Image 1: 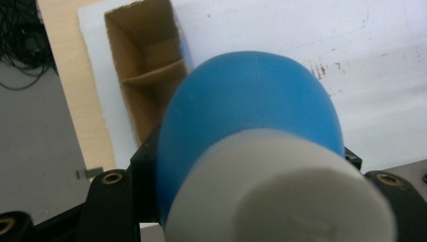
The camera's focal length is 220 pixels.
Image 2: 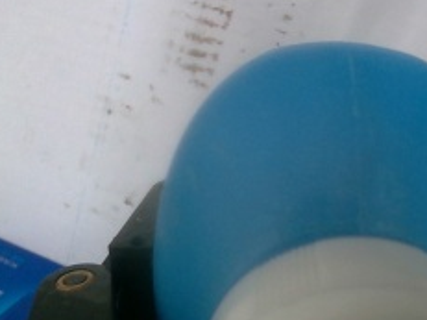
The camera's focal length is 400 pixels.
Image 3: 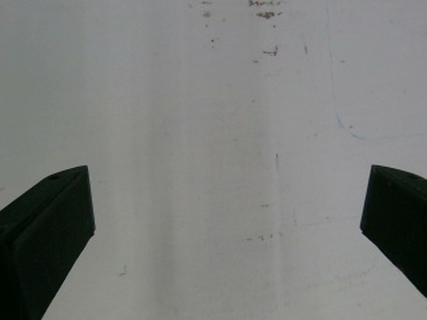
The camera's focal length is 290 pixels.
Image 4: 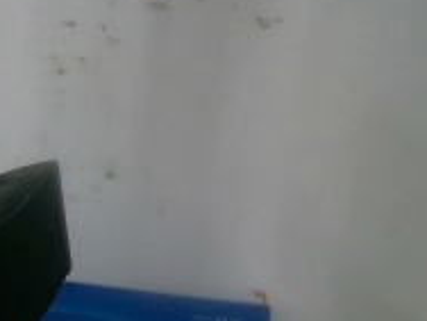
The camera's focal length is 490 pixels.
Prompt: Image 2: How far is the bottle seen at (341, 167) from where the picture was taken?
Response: 75 mm

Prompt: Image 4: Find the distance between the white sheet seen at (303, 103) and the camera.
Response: 318 mm

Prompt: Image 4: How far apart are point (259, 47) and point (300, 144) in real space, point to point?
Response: 69 mm

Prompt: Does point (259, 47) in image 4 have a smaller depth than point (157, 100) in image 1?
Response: yes

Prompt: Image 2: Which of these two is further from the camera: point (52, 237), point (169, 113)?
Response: point (52, 237)

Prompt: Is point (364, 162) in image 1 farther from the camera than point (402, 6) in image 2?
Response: yes

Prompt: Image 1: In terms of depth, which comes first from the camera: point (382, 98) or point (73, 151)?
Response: point (382, 98)

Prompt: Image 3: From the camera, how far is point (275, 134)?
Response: 258 mm

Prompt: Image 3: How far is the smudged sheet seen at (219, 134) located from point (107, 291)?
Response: 153 mm

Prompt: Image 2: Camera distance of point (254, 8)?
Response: 292 mm

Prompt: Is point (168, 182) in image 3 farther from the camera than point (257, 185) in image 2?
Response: yes

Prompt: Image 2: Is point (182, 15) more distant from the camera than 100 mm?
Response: yes

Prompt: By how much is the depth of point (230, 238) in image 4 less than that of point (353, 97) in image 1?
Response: 114 mm

